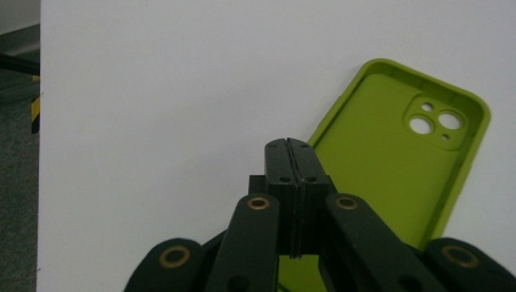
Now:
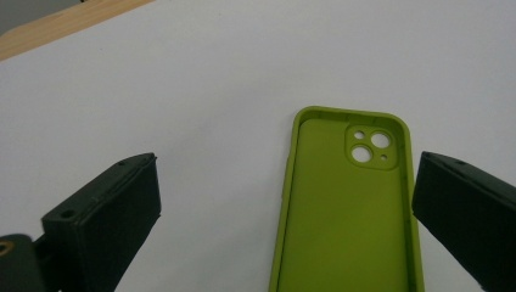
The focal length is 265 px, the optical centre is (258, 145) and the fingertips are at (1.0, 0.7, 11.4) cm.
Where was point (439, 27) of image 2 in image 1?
out of view
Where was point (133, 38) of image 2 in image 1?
out of view
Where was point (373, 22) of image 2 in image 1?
out of view
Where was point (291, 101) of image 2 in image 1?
[360, 54]
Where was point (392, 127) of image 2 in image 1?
[470, 112]
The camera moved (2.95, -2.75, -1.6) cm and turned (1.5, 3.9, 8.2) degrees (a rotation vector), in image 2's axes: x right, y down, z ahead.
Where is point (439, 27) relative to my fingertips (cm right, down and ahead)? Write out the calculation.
Same point in image 1: out of view, so can't triangulate
Depth ≈ 24.1 cm
Right of the camera ≈ 16.7 cm
Down from the camera ≈ -10.9 cm
From the fingertips = (right, down, depth) - fingertips = (16.7, -10.9, 24.1) - (1.0, 0.7, 11.4) = (15.7, -11.6, 12.7) cm
Between the fingers? no
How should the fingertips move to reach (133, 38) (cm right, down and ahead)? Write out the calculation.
Same point in image 1: out of view, so can't triangulate
Depth ≈ 26.8 cm
Right of the camera ≈ -12.8 cm
Down from the camera ≈ -11.0 cm
From the fingertips = (right, down, depth) - fingertips = (-12.8, -11.0, 26.8) - (1.0, 0.7, 11.4) = (-13.8, -11.7, 15.4) cm
Between the fingers? no
